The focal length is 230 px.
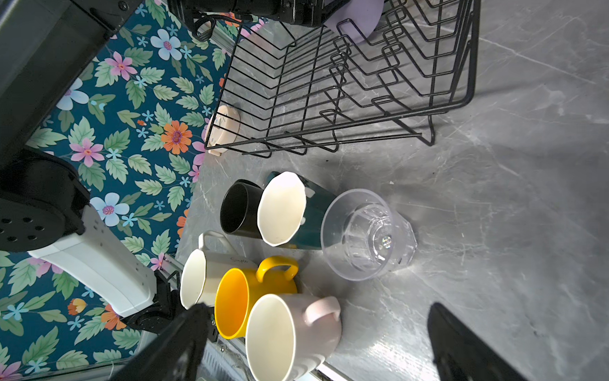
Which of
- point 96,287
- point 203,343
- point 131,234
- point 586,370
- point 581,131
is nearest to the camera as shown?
point 203,343

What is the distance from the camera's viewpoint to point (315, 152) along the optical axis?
1.384ft

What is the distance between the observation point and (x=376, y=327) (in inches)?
11.00

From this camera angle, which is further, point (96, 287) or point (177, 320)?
point (96, 287)

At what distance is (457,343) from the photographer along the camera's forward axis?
73 mm

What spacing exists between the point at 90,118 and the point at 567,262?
947 millimetres

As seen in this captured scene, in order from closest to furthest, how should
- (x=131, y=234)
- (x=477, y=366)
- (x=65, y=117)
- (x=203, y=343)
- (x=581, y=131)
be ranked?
(x=477, y=366)
(x=203, y=343)
(x=581, y=131)
(x=65, y=117)
(x=131, y=234)

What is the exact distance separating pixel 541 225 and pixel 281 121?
0.45 metres

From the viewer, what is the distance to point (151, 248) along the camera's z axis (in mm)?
757

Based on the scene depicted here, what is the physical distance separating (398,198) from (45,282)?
2.732 feet

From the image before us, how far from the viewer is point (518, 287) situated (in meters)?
0.20

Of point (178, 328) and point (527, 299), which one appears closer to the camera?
point (178, 328)

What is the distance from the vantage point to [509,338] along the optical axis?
0.20 meters

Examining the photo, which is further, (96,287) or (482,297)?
(96,287)

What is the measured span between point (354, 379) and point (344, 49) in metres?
0.49

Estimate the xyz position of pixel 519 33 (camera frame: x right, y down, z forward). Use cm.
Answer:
(24.2, -16.6, 24.4)

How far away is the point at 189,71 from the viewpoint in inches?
31.90

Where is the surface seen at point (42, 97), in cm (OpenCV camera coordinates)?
(-22.8, -7.6, 21.1)

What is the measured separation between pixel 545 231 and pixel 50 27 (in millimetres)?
440

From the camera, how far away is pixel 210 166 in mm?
716

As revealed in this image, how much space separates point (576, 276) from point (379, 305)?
0.18 meters

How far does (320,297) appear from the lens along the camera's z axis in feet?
1.12

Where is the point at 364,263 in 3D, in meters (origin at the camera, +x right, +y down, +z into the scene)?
(0.073, 0.081, 0.280)
